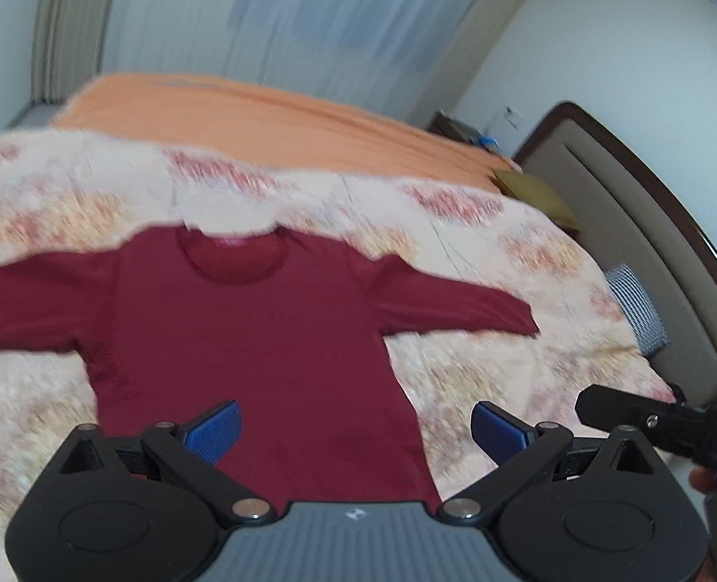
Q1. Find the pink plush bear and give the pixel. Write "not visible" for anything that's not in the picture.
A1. not visible

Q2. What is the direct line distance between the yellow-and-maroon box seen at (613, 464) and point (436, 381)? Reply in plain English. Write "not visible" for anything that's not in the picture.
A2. not visible

Q3. At which pixel can you see the floral blanket, and how far away, in inches? Write "not visible" for anything that's not in the picture.
A3. (498, 368), 23.7in

